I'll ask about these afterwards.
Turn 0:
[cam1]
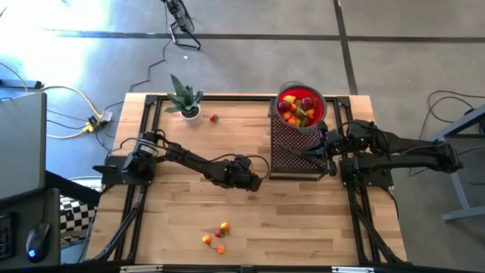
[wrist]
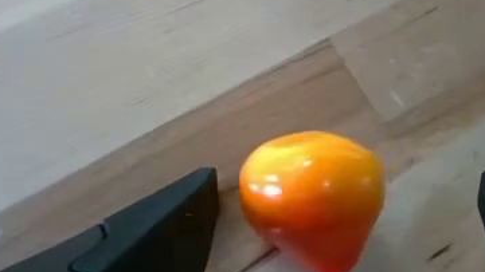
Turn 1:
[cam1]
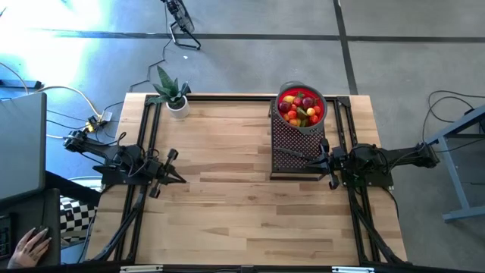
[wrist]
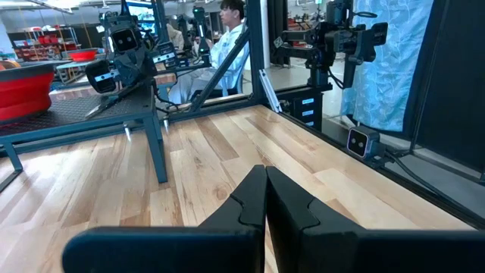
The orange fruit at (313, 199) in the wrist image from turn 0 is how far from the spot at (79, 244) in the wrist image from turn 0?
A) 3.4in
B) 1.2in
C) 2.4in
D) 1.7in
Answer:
D
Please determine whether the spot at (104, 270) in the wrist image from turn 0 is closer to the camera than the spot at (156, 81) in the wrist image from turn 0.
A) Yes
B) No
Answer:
A
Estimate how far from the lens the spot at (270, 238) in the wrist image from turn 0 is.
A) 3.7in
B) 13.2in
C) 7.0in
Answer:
A
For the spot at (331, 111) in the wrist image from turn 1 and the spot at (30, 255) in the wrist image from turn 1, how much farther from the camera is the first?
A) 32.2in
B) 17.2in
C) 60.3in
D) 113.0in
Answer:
D
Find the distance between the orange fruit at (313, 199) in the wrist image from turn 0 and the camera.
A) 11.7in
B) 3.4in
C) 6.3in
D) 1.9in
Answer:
B
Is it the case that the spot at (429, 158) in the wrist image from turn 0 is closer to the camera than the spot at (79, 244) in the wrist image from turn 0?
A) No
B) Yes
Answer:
A
